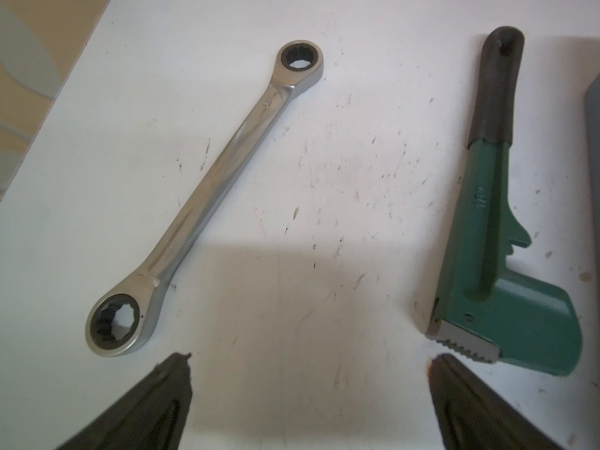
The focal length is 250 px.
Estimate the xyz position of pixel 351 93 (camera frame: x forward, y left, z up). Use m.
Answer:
(0.194, -0.041, 0.096)

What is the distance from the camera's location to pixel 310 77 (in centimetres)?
19.1

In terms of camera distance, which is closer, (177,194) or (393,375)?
(393,375)

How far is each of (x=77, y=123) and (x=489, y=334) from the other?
313mm

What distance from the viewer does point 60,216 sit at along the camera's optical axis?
183 mm

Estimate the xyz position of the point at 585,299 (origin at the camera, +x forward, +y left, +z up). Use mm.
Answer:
(130, -158, -38)

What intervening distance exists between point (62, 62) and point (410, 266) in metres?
0.350

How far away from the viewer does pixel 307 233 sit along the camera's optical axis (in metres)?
0.158

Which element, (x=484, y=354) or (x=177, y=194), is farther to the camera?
(x=177, y=194)

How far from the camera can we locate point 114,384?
14.2cm

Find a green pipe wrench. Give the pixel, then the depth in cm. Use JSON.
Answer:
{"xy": [490, 233], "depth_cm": 13.0}

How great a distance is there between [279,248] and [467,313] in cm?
10.4

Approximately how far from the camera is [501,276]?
11.9 centimetres

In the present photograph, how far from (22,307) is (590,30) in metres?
0.455

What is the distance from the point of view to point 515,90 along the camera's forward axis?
181mm

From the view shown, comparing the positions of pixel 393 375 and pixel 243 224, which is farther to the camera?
pixel 243 224

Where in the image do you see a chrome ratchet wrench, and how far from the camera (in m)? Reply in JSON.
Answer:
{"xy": [206, 195], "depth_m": 0.165}

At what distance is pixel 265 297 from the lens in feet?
0.484

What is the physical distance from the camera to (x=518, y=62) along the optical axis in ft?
0.576
